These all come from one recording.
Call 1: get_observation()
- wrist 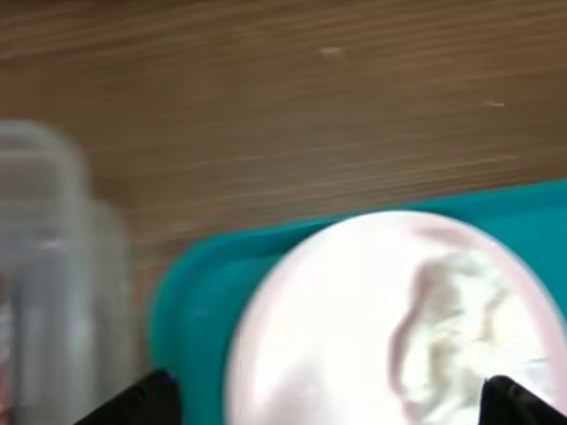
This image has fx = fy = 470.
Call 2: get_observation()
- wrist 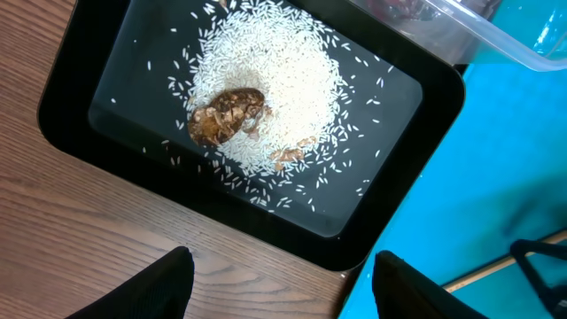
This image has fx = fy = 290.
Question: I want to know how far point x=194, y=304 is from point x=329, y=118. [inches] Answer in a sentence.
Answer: From point x=194, y=304 to point x=329, y=118 it is 9.0 inches.

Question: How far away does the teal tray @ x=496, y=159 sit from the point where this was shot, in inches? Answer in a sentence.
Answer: In camera coordinates, the teal tray @ x=496, y=159 has a depth of 10.6 inches.

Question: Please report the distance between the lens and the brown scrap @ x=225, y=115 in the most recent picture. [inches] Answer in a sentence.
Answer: The depth of the brown scrap @ x=225, y=115 in the most recent picture is 8.7 inches.

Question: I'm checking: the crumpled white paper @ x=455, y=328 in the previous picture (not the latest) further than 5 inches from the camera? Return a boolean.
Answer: True

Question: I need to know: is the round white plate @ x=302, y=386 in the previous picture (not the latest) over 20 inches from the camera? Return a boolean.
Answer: False

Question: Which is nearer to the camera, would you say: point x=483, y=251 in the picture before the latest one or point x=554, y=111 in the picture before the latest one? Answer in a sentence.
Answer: Between point x=483, y=251 in the picture before the latest one and point x=554, y=111 in the picture before the latest one, the lens is nearest to point x=483, y=251 in the picture before the latest one.

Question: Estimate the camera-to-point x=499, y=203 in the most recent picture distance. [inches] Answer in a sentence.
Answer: The camera is separated from point x=499, y=203 in the most recent picture by 11.1 inches.

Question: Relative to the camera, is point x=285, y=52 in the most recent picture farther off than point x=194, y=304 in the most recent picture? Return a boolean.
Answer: False

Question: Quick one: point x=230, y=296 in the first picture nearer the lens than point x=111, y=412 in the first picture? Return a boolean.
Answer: False

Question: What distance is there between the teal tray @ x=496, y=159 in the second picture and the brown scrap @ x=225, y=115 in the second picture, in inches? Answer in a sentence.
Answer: Between the teal tray @ x=496, y=159 in the second picture and the brown scrap @ x=225, y=115 in the second picture, the distance is 10.0 inches.

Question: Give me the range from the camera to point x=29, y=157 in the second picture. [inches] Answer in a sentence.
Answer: Point x=29, y=157 in the second picture appears at a camera distance of 9.6 inches.

